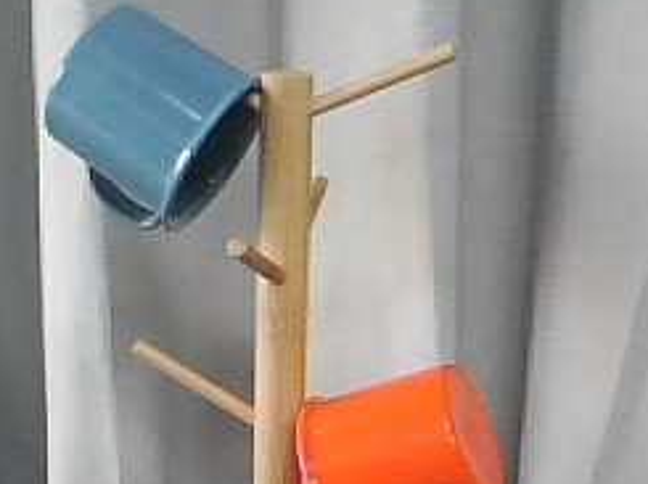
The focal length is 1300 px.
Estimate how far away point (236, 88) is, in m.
0.523
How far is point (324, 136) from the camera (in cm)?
64.7
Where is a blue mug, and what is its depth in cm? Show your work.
Location: (154, 112)
Opposite edges: (61, 70), (229, 170)
Span in pixels = sqrt((229 - 61)^2 + (170 - 70)^2) = 196 px
Real span: about 8.1 cm
Distance = focal length * real span / span in pixels = 1300 * 8.1 / 196 = 53.7 cm
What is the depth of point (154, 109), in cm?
52.0
